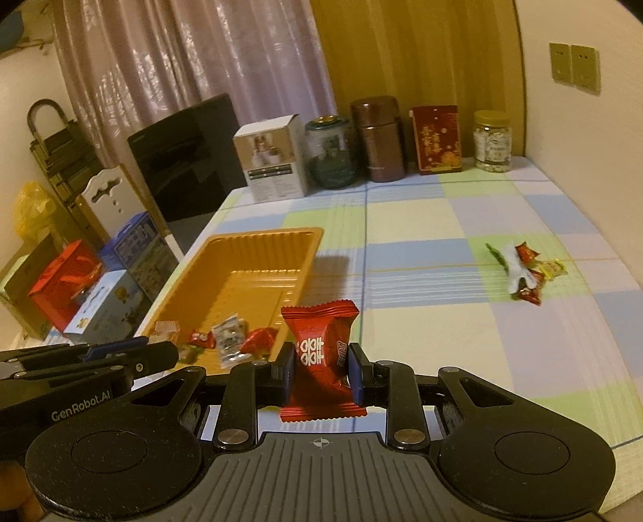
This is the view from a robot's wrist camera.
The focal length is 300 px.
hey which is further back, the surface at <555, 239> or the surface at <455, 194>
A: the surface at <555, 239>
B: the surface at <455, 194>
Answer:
B: the surface at <455, 194>
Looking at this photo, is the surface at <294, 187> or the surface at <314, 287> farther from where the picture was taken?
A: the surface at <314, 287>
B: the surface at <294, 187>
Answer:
B: the surface at <294, 187>
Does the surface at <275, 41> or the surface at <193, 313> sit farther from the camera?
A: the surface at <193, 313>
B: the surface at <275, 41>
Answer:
B: the surface at <275, 41>
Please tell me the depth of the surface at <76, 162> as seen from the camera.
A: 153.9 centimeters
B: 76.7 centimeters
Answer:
A: 153.9 centimeters
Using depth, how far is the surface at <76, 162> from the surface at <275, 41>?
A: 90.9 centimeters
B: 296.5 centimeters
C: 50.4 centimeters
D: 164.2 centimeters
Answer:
D: 164.2 centimeters
